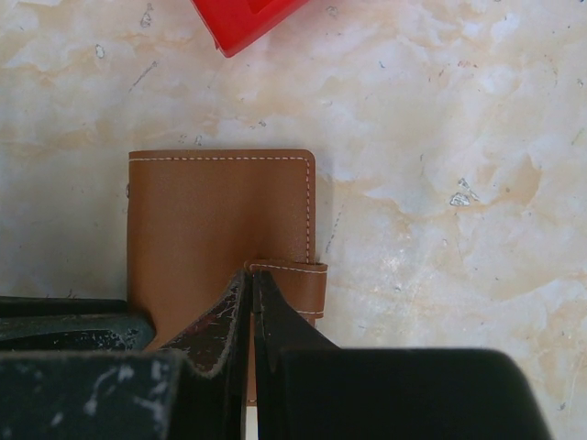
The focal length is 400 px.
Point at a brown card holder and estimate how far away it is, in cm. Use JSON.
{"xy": [220, 211], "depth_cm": 16.1}
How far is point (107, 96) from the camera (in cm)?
17.2
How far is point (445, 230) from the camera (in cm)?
16.8
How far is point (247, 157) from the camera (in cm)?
16.2
